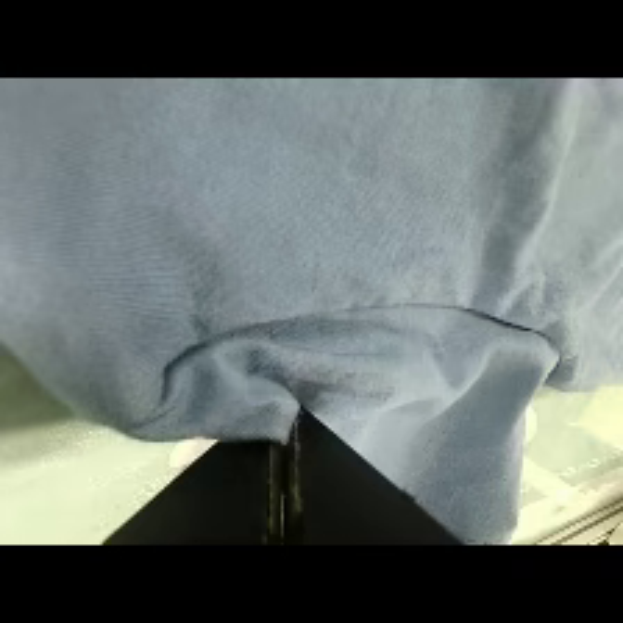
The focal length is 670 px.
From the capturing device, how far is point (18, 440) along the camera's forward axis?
0.133 metres

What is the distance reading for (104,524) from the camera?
163mm

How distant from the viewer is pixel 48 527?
0.153 meters

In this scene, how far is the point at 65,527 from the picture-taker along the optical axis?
15.6 cm
